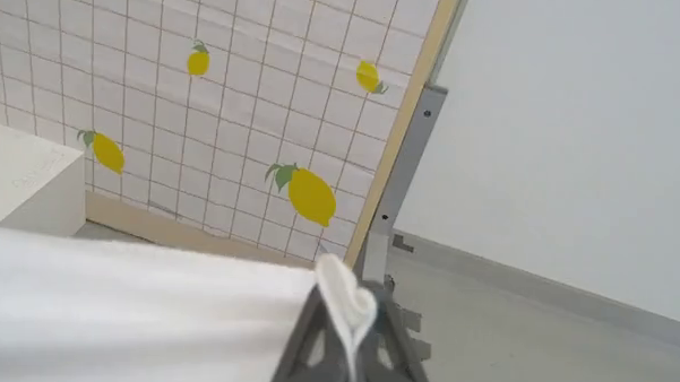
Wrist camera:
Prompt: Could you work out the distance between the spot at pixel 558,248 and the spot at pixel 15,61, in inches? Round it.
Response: 38 inches

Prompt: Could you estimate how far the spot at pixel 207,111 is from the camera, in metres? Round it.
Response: 0.83 metres

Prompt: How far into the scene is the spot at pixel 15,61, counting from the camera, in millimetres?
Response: 839 millimetres

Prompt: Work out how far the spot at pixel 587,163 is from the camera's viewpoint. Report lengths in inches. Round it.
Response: 38 inches

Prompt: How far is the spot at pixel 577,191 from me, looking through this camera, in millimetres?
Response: 1002 millimetres

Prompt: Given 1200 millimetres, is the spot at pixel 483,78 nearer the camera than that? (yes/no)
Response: yes

